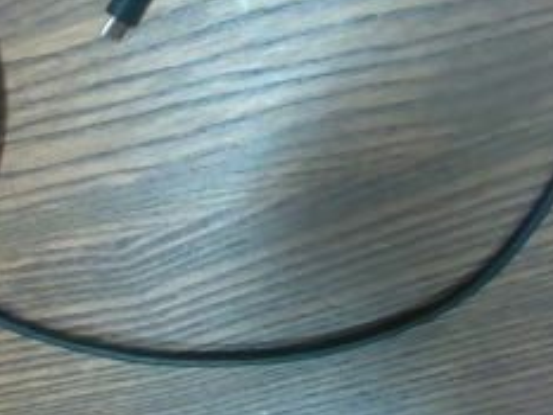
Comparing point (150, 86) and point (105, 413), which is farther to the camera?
point (105, 413)

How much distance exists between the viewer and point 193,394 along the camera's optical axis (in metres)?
0.263

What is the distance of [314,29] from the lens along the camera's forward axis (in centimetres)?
24.0

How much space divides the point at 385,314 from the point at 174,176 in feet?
0.265

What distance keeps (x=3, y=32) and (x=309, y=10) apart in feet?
0.333

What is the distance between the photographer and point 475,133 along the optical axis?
9.52 inches

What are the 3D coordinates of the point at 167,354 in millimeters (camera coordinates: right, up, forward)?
(-38, -50, 261)

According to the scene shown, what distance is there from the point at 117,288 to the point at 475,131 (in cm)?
12.6

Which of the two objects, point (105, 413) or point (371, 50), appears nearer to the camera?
point (371, 50)

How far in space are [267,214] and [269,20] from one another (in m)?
0.062

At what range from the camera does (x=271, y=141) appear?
0.247 m

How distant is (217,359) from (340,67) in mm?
103

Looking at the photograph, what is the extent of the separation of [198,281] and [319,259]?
4.0cm

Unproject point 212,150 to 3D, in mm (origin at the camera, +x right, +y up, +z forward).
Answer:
(-21, 19, 248)

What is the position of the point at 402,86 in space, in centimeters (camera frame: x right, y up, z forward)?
(3.8, 3.7, 24.1)

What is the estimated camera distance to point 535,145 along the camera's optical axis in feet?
0.791

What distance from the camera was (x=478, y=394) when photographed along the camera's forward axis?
0.255 m

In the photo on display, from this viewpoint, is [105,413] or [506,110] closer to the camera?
[506,110]

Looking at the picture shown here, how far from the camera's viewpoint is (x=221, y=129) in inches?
9.73

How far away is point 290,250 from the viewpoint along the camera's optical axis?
25.2cm

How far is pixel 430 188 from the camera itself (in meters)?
0.246
